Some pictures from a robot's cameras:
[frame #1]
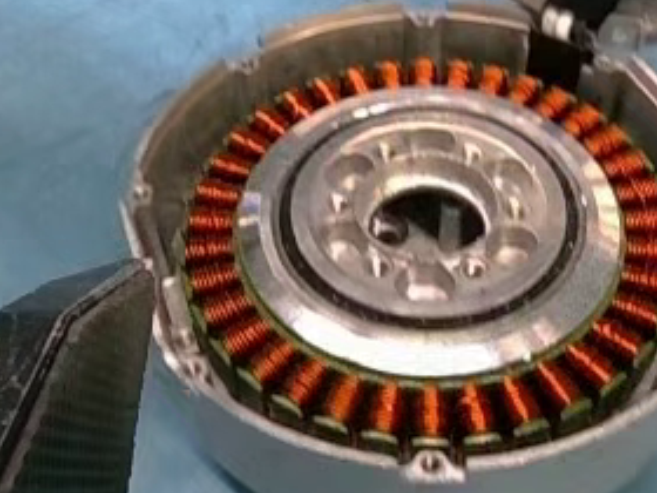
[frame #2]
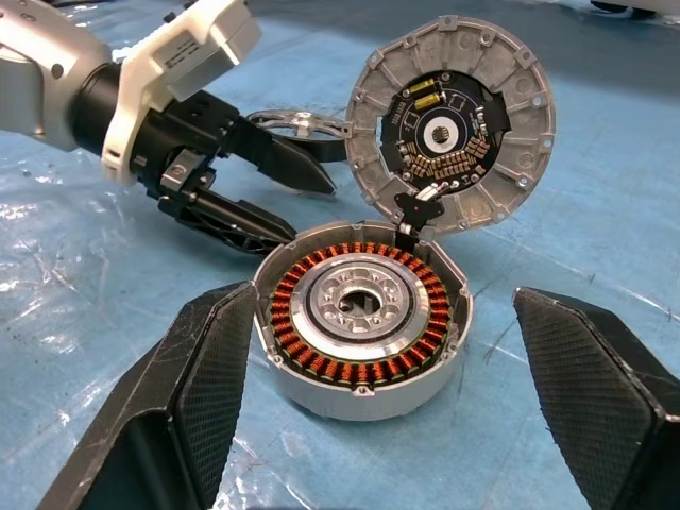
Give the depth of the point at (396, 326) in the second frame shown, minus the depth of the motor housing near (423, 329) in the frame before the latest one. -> 3.8 cm
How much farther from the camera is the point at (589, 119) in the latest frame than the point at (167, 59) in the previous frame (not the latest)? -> 12.3 cm
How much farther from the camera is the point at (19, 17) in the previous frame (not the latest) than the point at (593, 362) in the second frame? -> 16.3 cm
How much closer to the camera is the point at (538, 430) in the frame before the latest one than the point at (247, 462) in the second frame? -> 4.2 cm
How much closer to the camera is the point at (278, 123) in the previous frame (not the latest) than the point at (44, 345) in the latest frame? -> 4.7 cm
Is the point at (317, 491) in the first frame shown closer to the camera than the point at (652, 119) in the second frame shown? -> yes
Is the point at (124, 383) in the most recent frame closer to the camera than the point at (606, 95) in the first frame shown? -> yes
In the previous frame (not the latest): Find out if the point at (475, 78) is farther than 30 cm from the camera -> no
